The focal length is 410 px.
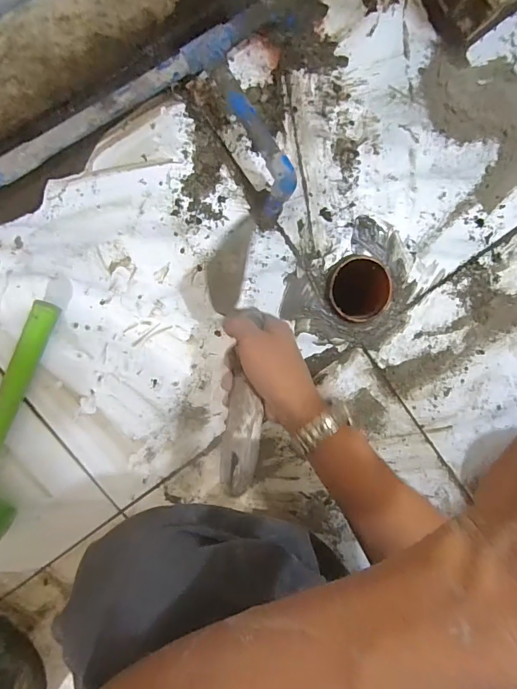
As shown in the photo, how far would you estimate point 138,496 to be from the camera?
22.87 inches

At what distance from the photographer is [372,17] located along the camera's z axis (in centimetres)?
49.0

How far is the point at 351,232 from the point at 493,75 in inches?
10.64

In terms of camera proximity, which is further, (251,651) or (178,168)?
(178,168)

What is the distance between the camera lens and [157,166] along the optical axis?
525 millimetres

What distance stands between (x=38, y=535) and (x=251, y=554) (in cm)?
41.7

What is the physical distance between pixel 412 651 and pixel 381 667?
1.4 centimetres

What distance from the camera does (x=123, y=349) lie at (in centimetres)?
55.7

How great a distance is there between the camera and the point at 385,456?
577 millimetres

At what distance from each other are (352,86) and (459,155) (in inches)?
6.43

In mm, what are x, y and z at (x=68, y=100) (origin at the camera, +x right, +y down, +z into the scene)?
(-229, -295, 504)

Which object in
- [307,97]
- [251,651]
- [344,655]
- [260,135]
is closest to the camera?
[344,655]

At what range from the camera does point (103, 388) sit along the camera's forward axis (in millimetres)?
563

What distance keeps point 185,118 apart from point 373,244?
0.951ft

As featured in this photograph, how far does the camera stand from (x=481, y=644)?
147 mm

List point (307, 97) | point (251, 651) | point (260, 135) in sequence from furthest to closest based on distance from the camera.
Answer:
1. point (307, 97)
2. point (260, 135)
3. point (251, 651)

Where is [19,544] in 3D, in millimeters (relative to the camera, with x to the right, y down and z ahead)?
(-330, 276, 583)

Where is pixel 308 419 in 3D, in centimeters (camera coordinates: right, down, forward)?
(4.5, 6.8, 36.6)

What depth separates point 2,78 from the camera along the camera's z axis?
426 millimetres

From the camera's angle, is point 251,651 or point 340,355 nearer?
point 251,651

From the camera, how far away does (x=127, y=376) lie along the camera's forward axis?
1.836 feet

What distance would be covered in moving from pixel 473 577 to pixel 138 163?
54.2 centimetres
